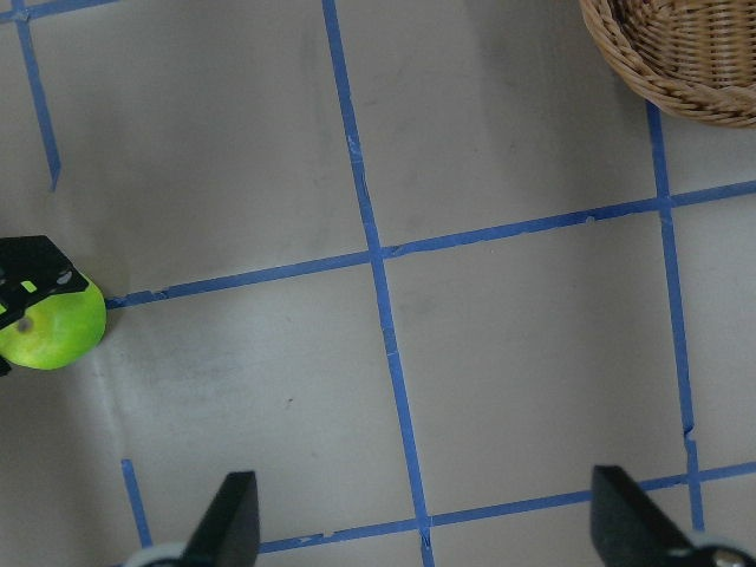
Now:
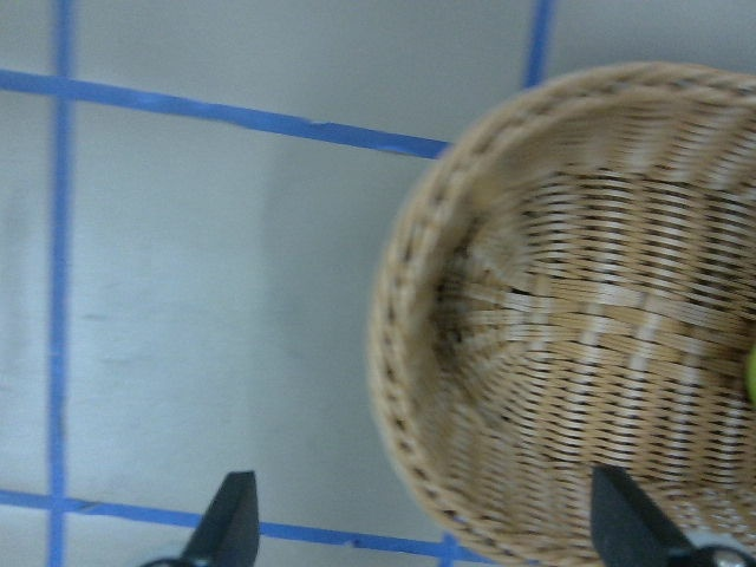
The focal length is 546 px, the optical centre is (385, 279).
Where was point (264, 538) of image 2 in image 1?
[527, 234]
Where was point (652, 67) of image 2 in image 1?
out of view
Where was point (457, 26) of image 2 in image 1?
out of view
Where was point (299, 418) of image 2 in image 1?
[526, 131]
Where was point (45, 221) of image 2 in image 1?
[322, 46]
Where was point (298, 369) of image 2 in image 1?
[515, 94]
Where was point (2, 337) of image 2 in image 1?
[313, 139]
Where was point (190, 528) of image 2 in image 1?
[472, 244]
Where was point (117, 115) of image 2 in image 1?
out of view
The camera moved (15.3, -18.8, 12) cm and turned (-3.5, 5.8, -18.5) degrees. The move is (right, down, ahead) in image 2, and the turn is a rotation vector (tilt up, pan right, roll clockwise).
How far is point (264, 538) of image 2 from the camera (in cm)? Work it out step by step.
In image 1: (527, 234)
Lens distortion: small
Without the rotation = (527, 234) rotated by (3.5, -5.8, 18.5) degrees = (483, 240)
Shift in y = 240 − 538 = -298 px
Pixels from centre = 240 − 279 = -39 px
Depth = (focal length × move down − pixels from centre × move ahead) / shift = (546 × (-18.8) − (-39) × 12) / (-298) = (-10264.8 − (-468)) / (-298) = -9796.8 / (-298) = 32.9 cm
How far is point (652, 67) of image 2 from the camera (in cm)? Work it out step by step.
In image 1: out of view, so can't triangulate
Depth ≈ 22.5 cm
